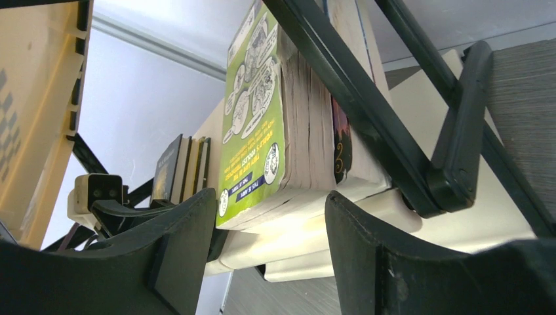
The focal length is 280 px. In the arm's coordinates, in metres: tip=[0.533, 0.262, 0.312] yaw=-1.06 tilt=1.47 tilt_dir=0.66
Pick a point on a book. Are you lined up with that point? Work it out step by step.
Book: pixel (282, 117)
Where the gripper would land if lowered straight down: (276, 197)
Gap right in the picture ≈ 0.020 m
Gap up in the picture ≈ 0.036 m
Picture right, in the arm's axes = (cos(yaw), sin(yaw)) = (cos(-1.06), sin(-1.06)) = (0.489, -0.872)
Picture up, in the arm's axes = (-sin(yaw), cos(yaw)) = (0.872, 0.489)
Move = gap right × picture right + gap up × picture up = 0.020 × (0.489, -0.872) + 0.036 × (0.872, 0.489) = (0.041, 0.000) m
Goal = tip + move = (0.533, 0.262) + (0.041, 0.000) = (0.574, 0.262) m
Length of the move = √(0.041² + 0.000²) = 0.041 m
Lined up (within 0.02 m)? 0.041 ≥ 0.02, so no
